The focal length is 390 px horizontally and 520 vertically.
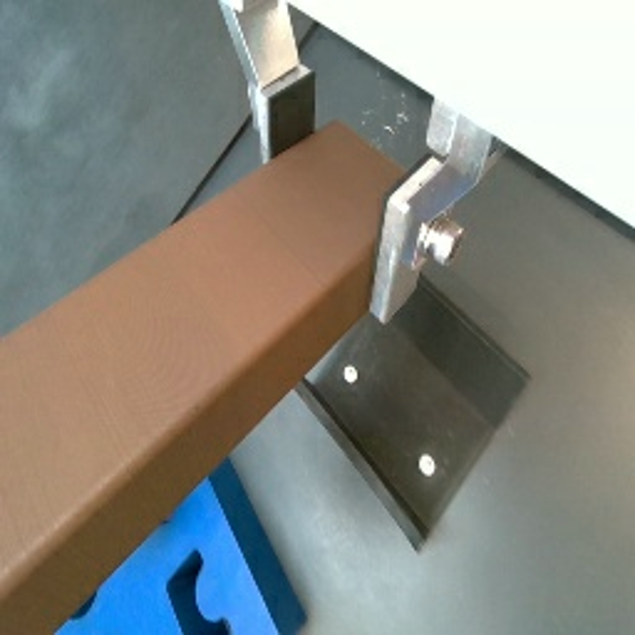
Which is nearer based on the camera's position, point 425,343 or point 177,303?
point 177,303

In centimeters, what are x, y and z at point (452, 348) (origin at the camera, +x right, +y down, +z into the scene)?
(10.2, 1.5, 27.7)

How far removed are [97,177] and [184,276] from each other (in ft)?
1.063

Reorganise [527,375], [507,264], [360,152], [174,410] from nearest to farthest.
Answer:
[174,410] < [360,152] < [527,375] < [507,264]

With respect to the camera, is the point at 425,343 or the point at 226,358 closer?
the point at 226,358

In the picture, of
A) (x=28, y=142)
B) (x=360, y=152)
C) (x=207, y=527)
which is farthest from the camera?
(x=28, y=142)

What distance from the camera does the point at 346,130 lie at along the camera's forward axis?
161mm

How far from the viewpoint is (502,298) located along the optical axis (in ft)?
0.972

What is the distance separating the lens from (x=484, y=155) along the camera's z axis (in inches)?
3.83

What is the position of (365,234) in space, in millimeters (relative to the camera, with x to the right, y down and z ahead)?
(19, -22, 131)

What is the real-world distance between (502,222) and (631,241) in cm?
8.6

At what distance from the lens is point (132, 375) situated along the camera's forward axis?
0.328ft

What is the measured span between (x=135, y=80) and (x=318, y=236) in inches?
13.09

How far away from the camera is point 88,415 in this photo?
9.4 cm

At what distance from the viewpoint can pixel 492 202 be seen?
12.46 inches

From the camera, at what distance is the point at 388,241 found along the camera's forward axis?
0.389 ft

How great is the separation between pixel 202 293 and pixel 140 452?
0.127 ft

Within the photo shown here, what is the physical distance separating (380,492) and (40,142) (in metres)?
0.376

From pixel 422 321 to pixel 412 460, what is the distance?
77mm

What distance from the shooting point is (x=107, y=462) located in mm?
88

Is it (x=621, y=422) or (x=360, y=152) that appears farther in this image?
(x=621, y=422)

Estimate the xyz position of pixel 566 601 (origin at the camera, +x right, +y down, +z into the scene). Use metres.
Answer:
(0.162, 0.133, 0.243)

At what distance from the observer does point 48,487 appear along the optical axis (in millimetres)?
85
